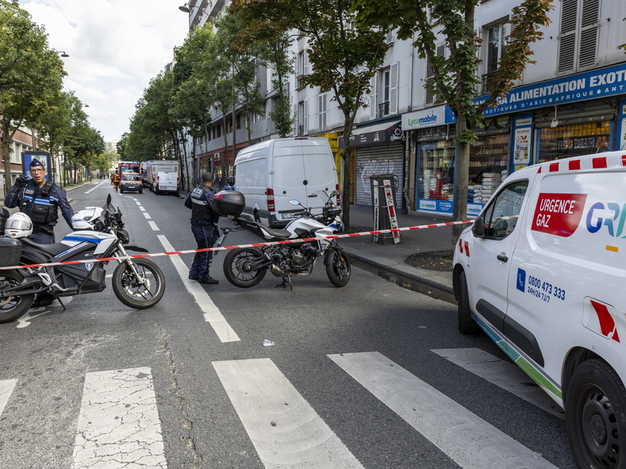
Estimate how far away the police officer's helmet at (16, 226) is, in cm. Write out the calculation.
Edge pixels: (4, 225), (32, 225)
True span ~ 30.8 cm
Span in the image = 32 - 4 = 28 px
Focal length ~ 510 px
Depth = focal length * true span / span in the image = 510 * 30.8 / 28 = 561.0 cm
